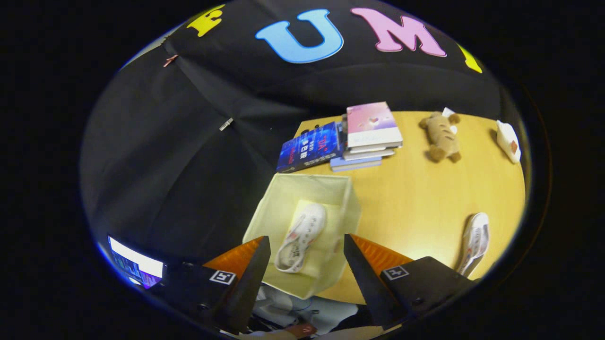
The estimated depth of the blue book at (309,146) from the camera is 0.545 meters.
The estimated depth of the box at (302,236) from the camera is 0.357 meters.
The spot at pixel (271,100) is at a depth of 0.728 meters.
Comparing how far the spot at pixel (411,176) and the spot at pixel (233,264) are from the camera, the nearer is the spot at pixel (233,264).
